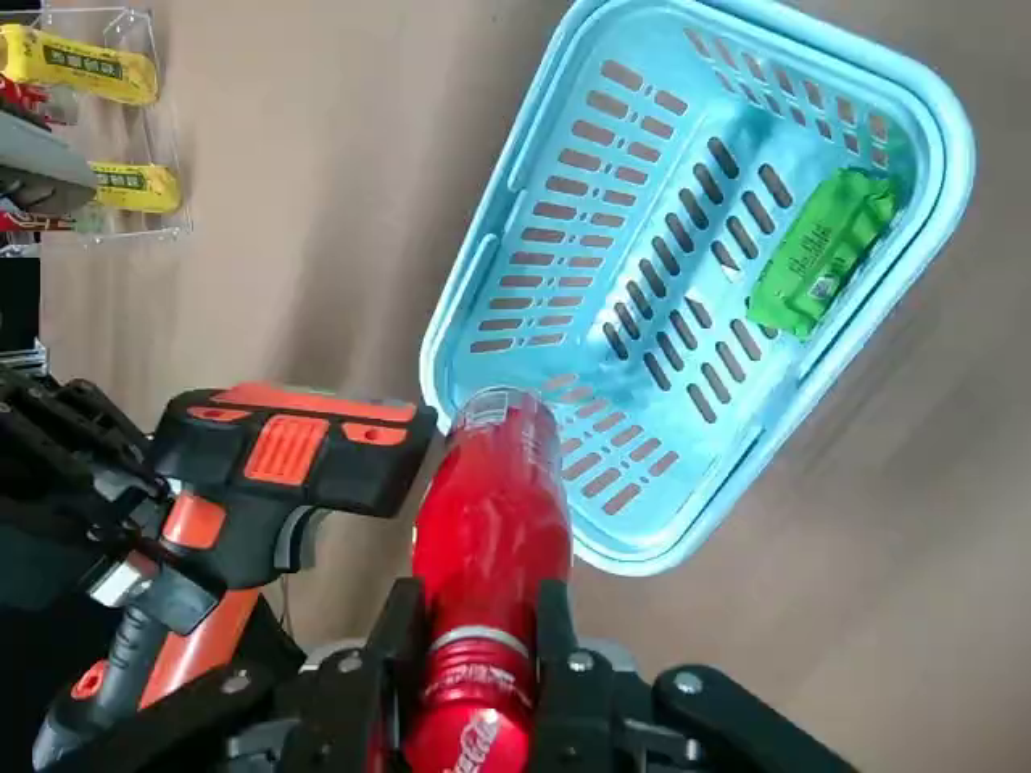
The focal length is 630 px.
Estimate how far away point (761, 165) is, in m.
0.47
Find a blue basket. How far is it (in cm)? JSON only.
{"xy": [682, 124], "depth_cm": 47.8}
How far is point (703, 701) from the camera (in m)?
0.10
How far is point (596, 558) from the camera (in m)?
0.40
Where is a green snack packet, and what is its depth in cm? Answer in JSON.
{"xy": [854, 205], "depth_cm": 40.1}
